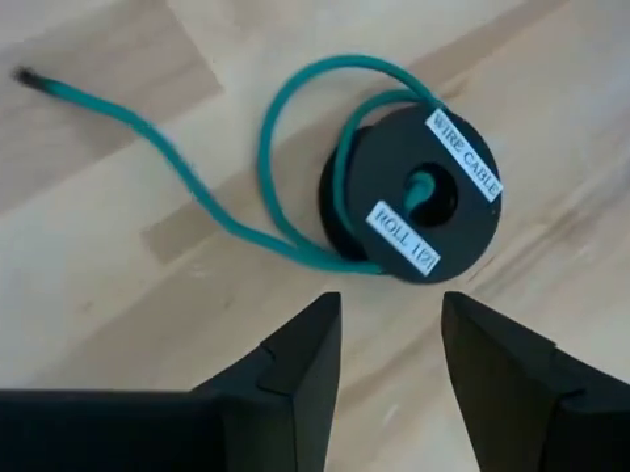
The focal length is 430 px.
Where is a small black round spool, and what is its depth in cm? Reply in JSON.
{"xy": [398, 150], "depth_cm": 15.6}
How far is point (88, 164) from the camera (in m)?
0.150
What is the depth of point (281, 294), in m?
0.177
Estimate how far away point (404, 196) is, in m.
0.157
